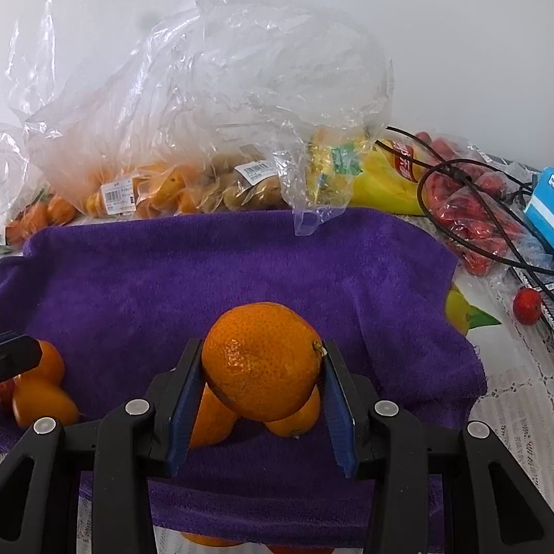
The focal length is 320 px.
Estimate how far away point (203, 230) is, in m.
0.257
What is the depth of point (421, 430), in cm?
6.5
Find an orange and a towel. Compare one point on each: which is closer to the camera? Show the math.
Orange: at (262, 352), depth ≈ 9.5 cm
Towel: at (120, 296), depth ≈ 24.2 cm
Comparison: 9.5 < 24.2
Closer to the camera: orange
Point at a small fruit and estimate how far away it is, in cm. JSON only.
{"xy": [526, 301], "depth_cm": 17.1}
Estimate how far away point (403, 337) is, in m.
0.157
